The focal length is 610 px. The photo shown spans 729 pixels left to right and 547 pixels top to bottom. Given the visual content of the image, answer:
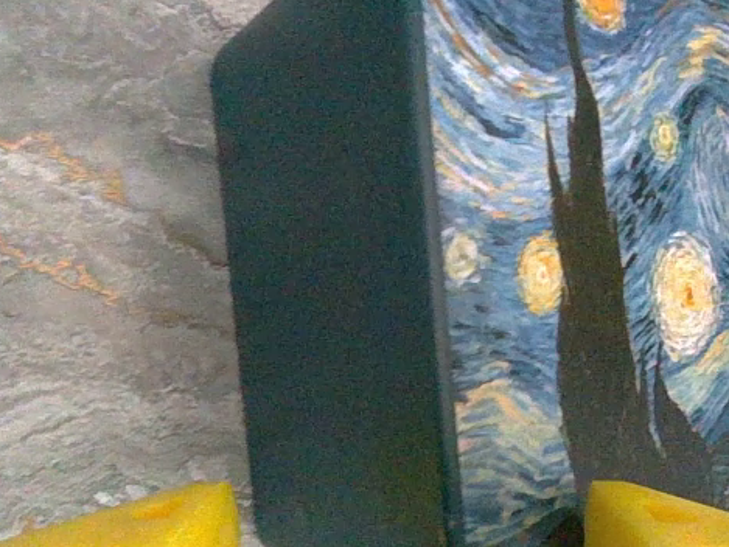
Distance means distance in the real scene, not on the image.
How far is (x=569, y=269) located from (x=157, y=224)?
0.283 feet

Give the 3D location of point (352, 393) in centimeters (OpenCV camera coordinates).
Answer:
(-0.2, 1.9, 9.6)

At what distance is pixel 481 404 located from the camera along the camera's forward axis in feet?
0.265

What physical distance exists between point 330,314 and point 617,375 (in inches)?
1.91

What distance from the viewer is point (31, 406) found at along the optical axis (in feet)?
0.388

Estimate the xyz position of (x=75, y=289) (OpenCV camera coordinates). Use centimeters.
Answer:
(-5.7, 0.3, 12.3)

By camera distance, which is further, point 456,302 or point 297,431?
point 297,431

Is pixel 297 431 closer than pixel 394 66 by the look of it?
No

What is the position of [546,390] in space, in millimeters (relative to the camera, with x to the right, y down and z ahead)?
(27, 17, 88)

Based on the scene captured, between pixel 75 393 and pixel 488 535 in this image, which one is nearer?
pixel 488 535

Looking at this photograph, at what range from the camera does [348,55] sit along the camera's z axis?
8.8 centimetres

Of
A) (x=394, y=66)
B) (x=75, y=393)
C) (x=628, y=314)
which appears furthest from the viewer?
(x=75, y=393)

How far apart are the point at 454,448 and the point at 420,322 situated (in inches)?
0.67

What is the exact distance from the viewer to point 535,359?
87 mm

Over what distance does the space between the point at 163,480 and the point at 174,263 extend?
47 millimetres

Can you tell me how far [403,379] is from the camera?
0.083m

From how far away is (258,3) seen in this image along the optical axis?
147 mm

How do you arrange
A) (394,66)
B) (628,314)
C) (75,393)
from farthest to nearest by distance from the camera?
(75,393) > (628,314) > (394,66)

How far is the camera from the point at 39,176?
0.120m

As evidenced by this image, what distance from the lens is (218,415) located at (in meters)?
0.139

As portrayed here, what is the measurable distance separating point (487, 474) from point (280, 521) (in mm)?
64

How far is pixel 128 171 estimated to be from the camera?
129 millimetres

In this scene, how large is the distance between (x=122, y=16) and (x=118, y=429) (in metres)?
0.086
